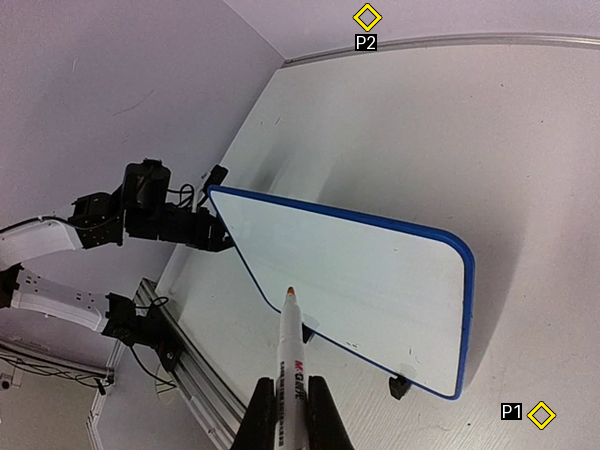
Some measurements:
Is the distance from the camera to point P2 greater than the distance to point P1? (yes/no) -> yes
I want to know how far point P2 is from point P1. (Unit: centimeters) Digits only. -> 72.5
